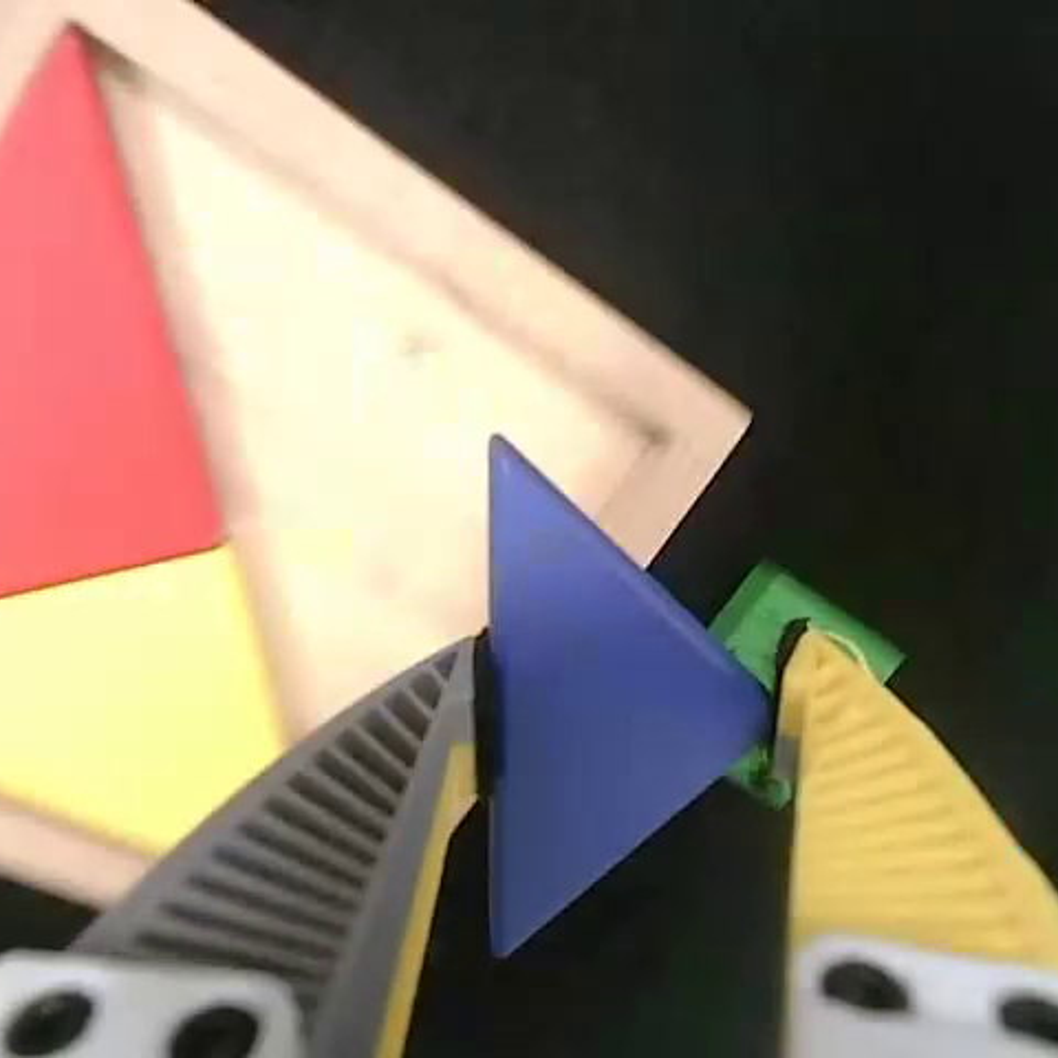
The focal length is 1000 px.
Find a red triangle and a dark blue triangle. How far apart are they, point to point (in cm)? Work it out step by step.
Red triangle: at (14, 375), depth ≈ 13.5 cm
Dark blue triangle: at (598, 706), depth ≈ 12.1 cm
Difference in the image plane ≈ 8.8 cm
Depth difference = 13.5 - 12.1 = 1.4 cm
Distance = √(difference in the image plane² + depth difference²) = √(8.8² + 1.4²) = 8.9 cm
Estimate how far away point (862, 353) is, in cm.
17.7
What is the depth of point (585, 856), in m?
0.13
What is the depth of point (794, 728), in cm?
11.3
